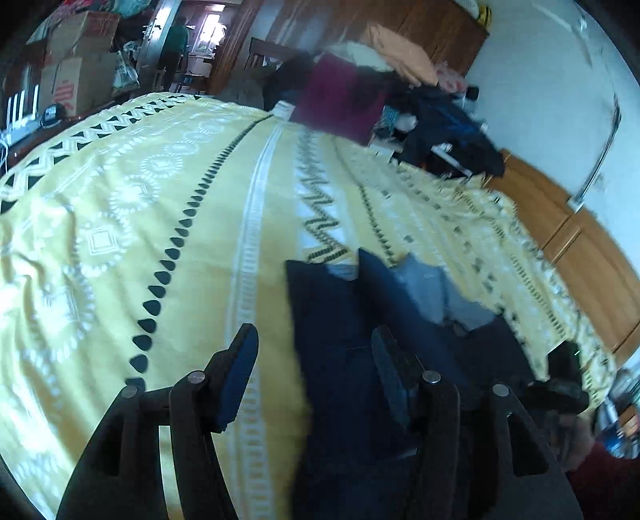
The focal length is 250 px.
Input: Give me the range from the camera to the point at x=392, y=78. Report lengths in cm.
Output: 119.9 cm
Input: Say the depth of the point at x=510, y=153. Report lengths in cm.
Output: 119.0 cm
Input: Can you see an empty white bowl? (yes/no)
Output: No
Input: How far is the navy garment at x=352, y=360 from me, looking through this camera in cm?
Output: 22.7 cm
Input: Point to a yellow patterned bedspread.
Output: x=160, y=208
